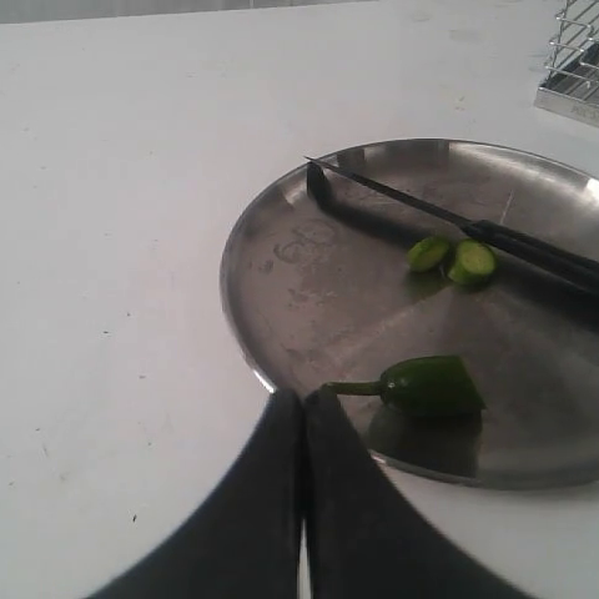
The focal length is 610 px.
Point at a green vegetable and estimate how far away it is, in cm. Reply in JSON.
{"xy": [426, 387], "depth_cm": 26.3}
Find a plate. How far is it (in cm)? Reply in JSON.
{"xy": [587, 387], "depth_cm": 28.2}
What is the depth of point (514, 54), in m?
0.598
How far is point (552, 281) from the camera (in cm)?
33.6
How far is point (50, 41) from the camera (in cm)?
61.7
